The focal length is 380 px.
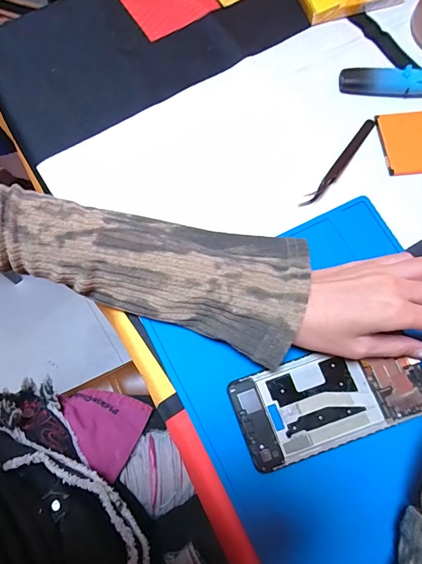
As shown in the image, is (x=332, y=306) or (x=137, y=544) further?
(x=137, y=544)

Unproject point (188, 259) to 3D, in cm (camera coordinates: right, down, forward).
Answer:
(-1.7, -1.5, 28.1)

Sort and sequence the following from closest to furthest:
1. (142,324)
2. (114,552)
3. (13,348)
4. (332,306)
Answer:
(332,306), (142,324), (114,552), (13,348)

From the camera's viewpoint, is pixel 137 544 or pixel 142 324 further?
pixel 137 544

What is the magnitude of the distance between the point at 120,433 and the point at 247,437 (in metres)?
0.214

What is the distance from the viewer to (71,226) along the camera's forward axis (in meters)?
0.278

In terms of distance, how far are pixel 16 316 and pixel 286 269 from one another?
3.300 feet

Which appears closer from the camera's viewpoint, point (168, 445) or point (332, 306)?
point (332, 306)

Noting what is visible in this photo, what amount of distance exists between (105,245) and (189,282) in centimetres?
6.8

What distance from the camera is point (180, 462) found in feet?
1.471

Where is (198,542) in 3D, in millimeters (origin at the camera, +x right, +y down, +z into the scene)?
(-13, 283, 385)

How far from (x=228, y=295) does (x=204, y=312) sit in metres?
0.027

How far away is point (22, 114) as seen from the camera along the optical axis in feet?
1.203

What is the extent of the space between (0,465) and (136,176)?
0.399m

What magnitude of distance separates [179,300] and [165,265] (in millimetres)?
29

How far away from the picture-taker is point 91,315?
1.087 meters

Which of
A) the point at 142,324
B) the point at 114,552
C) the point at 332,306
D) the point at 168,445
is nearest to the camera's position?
the point at 332,306

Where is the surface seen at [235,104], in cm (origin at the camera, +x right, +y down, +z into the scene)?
(2.7, -21.4, 49.1)

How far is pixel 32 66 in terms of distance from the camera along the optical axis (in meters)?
0.380

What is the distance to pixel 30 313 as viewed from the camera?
1074 mm

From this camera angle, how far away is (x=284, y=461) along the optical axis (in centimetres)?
27.6

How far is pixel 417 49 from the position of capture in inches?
16.74

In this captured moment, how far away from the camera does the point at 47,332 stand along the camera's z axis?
3.481 ft
